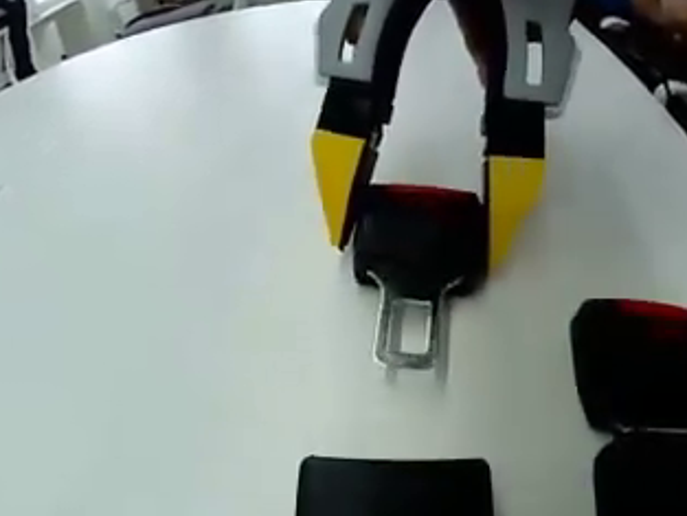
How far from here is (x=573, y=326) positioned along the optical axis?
148mm

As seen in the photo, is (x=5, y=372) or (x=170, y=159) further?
(x=170, y=159)

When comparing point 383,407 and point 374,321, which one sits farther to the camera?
point 374,321

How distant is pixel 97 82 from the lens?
0.465m

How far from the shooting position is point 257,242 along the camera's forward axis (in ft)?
0.710

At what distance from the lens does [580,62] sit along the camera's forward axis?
38.9 cm

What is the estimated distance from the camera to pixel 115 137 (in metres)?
0.333

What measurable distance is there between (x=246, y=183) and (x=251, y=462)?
15.8 cm

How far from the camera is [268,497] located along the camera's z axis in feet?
0.429

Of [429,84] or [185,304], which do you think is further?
[429,84]

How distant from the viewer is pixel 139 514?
0.423 ft

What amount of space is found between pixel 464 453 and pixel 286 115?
250 mm

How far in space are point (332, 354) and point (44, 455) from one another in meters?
0.126

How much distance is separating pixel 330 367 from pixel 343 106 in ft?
0.332

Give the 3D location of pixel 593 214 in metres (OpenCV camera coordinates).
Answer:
(0.128, -0.030, 0.219)

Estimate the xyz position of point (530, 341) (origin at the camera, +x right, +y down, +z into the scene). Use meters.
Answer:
(0.071, 0.030, 0.165)

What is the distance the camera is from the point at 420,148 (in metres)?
0.265

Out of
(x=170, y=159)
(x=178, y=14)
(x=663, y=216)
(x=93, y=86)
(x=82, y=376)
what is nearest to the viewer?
(x=82, y=376)

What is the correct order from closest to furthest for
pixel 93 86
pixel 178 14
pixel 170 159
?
1. pixel 170 159
2. pixel 93 86
3. pixel 178 14

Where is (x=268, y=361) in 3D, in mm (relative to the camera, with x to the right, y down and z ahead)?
(-28, 37, 168)

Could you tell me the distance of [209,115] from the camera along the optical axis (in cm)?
32.7

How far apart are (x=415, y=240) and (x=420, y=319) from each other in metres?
0.030

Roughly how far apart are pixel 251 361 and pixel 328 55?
0.123m
